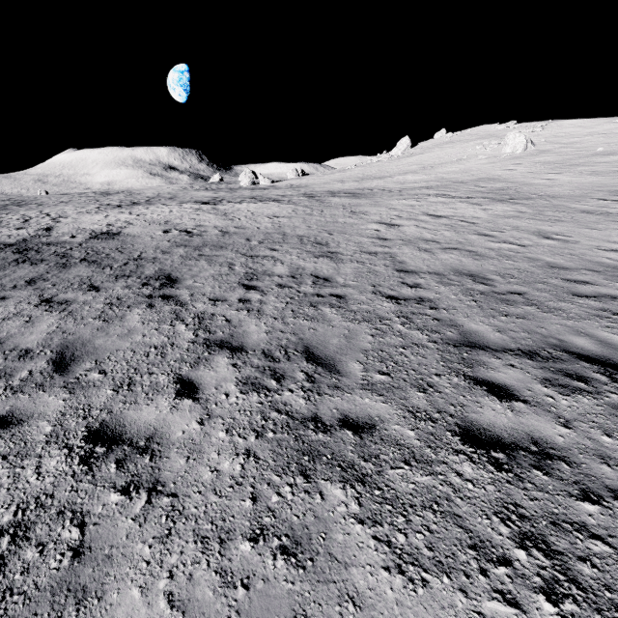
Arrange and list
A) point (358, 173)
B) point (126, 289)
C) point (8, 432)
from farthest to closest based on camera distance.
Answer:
point (358, 173)
point (126, 289)
point (8, 432)

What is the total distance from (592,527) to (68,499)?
14.5 ft

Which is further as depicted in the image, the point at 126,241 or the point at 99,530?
the point at 126,241

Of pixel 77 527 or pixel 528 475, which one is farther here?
pixel 528 475

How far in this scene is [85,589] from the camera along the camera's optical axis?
7.07ft

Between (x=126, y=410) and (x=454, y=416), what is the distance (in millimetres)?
3962

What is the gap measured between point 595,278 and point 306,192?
30.6m

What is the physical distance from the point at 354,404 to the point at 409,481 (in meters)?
1.12

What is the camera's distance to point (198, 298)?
729cm

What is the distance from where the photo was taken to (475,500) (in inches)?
106

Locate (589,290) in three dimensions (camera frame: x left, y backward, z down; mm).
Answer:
(-6504, -7164, -437)

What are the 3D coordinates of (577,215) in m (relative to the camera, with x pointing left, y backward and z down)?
(-12.44, -14.29, -4.31)

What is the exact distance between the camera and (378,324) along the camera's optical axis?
5.85 metres

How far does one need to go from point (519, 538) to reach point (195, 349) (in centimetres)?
461

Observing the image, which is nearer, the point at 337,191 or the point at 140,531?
the point at 140,531

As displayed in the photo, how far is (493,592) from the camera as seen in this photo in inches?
82.5

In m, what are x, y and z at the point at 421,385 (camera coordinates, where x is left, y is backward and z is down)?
(-1.51, -4.15, 1.03)

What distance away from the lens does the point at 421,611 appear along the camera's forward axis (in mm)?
2012

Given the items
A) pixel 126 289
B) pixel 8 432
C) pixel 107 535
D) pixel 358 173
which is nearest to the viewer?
pixel 107 535

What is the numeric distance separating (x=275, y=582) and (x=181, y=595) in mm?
645

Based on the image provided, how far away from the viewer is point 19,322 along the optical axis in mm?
6297

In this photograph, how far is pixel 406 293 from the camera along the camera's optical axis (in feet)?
24.0

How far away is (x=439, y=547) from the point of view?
2.36 m
